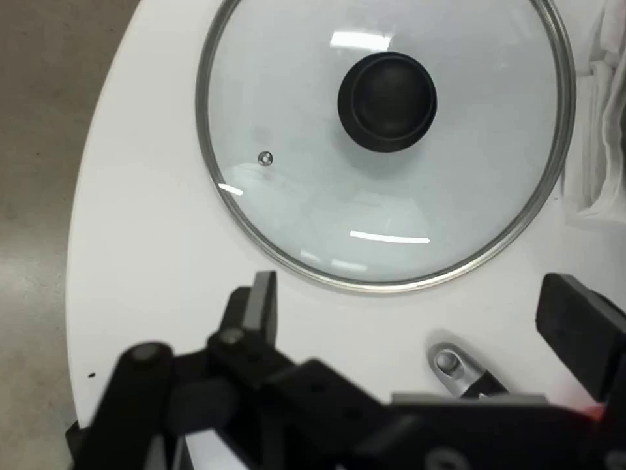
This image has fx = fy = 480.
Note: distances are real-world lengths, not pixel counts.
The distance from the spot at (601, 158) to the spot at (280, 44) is 9 in.
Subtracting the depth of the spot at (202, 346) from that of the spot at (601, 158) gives -2 in.
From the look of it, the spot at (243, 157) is 13 in from the camera.
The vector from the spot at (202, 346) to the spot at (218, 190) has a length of 5 in.
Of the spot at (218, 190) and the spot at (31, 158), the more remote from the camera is the spot at (31, 158).
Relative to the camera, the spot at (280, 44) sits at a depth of 13 in.
